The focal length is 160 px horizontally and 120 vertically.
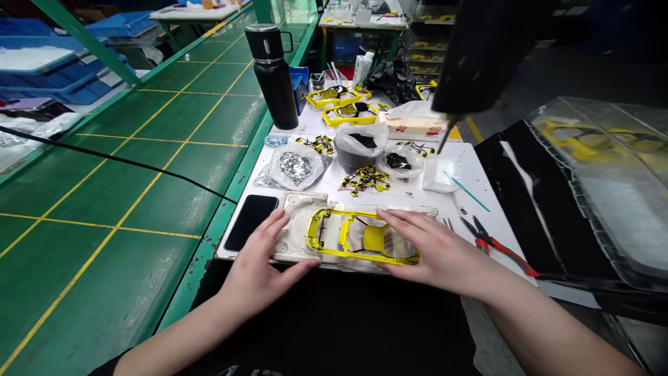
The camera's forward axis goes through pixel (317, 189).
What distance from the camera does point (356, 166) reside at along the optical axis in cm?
41.8

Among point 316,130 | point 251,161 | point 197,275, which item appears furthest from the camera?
point 316,130

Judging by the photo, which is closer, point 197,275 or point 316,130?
point 197,275

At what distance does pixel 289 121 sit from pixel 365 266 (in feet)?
1.770

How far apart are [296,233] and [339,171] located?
235 millimetres

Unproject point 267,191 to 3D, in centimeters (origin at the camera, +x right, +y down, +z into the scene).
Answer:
(-12.1, 0.6, 39.7)

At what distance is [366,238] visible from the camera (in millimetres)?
310

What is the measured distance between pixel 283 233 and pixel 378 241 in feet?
0.577

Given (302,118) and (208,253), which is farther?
(302,118)

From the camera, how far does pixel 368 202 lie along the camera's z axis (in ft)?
1.240

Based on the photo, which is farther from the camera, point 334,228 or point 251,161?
point 251,161

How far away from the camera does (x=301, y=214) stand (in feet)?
1.066

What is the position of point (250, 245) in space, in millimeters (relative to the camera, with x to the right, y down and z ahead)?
(-96, 104, 234)

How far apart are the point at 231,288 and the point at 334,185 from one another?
0.309m

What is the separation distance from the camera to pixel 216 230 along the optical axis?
1.196ft

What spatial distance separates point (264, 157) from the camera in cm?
45.9

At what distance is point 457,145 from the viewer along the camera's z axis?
19.06 inches

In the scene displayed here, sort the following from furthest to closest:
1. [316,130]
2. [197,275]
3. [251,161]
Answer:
[316,130], [251,161], [197,275]

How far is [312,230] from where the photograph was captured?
275 millimetres

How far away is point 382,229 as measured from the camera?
0.318 m

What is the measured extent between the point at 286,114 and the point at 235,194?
13.30 inches

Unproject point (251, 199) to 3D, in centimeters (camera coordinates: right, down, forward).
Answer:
(-15.4, 2.9, 38.4)

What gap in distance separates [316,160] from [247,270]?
31.0 centimetres
